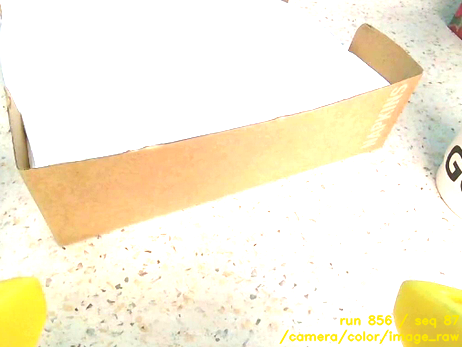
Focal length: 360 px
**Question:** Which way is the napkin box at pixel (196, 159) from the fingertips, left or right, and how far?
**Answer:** left by 1.1cm

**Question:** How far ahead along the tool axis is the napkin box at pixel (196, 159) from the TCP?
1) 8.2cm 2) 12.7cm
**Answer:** 1

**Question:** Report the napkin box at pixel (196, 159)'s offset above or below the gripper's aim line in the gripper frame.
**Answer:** up by 0.1cm

